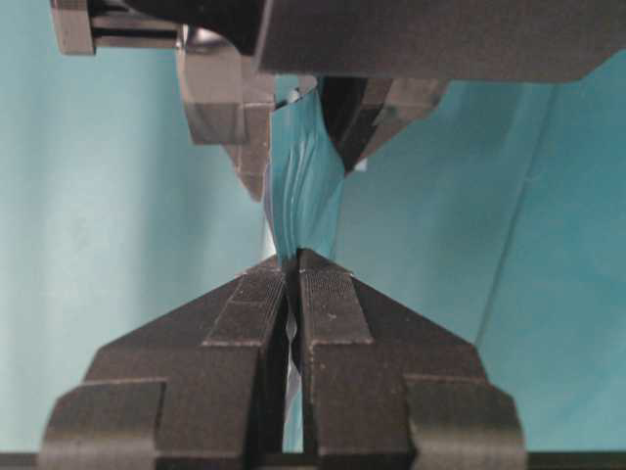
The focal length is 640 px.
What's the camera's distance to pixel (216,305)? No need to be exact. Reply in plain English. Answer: In camera coordinates, pixel (216,305) has a depth of 4 inches.
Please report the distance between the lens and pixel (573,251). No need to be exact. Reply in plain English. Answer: The photo places pixel (573,251) at a depth of 14 inches.
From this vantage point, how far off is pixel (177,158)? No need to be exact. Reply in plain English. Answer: Pixel (177,158) is at a depth of 12 inches.
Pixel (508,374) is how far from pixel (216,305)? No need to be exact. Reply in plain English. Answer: The vector from pixel (216,305) to pixel (508,374) has a length of 12 inches.
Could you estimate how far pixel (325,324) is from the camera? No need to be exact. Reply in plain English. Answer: The depth of pixel (325,324) is 4 inches.
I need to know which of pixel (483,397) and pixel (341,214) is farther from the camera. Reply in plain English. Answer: In this photo, of pixel (483,397) and pixel (341,214), the more distant one is pixel (341,214).
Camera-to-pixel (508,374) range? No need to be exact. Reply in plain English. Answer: Pixel (508,374) lies at roughly 15 inches from the camera.
